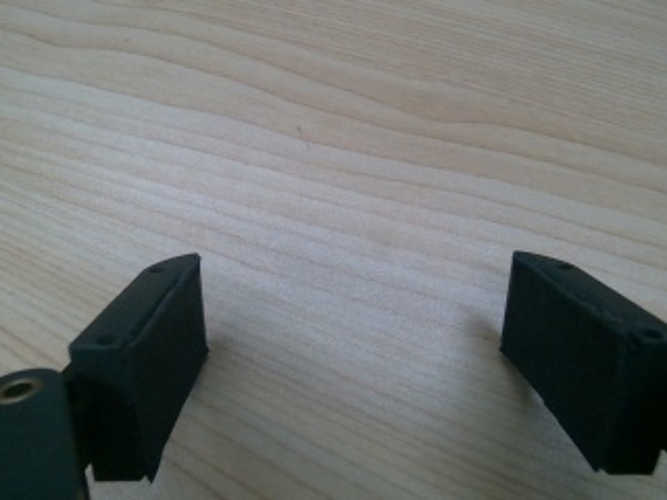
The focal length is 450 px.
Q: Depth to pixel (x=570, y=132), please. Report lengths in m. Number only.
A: 0.149
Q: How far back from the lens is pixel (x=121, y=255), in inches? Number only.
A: 4.8
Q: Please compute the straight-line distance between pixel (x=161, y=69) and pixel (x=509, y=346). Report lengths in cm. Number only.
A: 14.2
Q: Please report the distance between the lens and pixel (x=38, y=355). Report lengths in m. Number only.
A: 0.107
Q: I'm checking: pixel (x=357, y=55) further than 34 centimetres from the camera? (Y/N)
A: N
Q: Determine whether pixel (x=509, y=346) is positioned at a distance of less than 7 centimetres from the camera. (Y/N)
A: N
